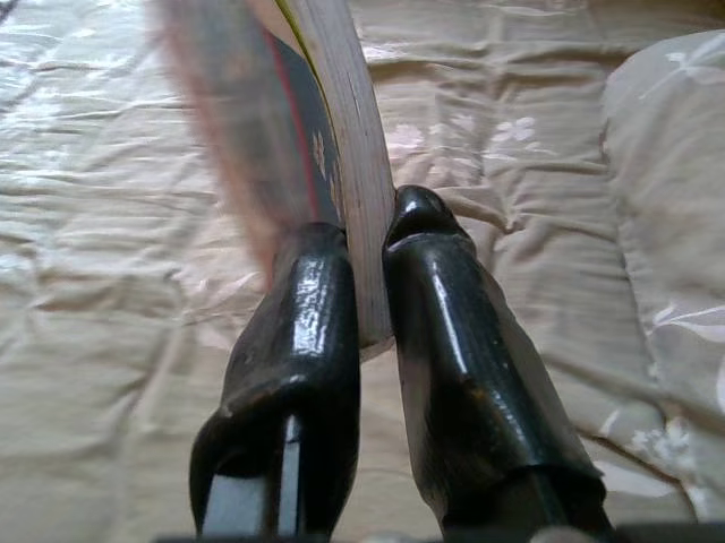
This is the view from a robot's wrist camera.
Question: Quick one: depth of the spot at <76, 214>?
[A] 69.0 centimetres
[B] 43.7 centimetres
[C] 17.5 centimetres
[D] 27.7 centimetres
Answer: B

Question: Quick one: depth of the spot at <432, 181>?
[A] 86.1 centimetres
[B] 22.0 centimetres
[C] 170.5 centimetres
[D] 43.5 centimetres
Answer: D

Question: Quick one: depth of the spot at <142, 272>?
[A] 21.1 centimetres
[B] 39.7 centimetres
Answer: B

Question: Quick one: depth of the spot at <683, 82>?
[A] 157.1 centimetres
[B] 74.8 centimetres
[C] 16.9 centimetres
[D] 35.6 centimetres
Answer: D

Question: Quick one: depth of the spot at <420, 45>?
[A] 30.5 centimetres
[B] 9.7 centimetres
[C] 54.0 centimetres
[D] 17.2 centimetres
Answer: C

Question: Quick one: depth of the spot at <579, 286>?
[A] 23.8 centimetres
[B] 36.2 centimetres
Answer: B

